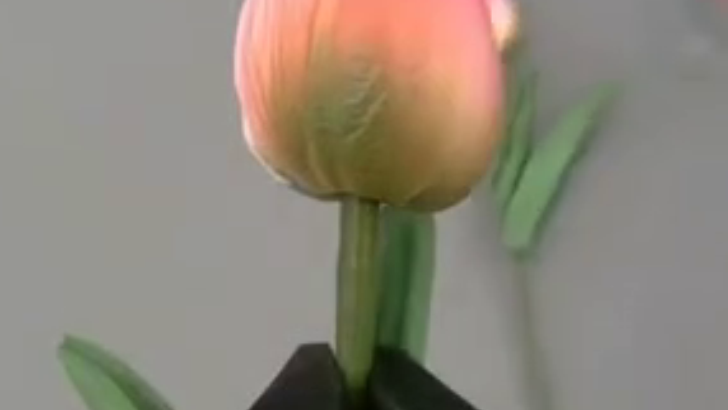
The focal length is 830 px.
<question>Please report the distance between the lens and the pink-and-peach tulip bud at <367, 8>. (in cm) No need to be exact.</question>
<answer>9 cm</answer>
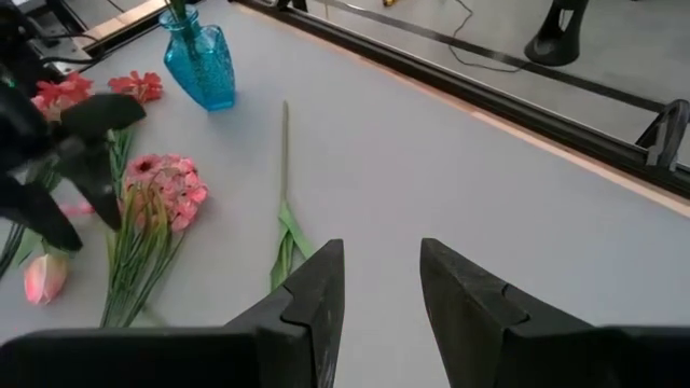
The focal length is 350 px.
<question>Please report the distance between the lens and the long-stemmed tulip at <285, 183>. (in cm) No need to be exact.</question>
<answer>41 cm</answer>
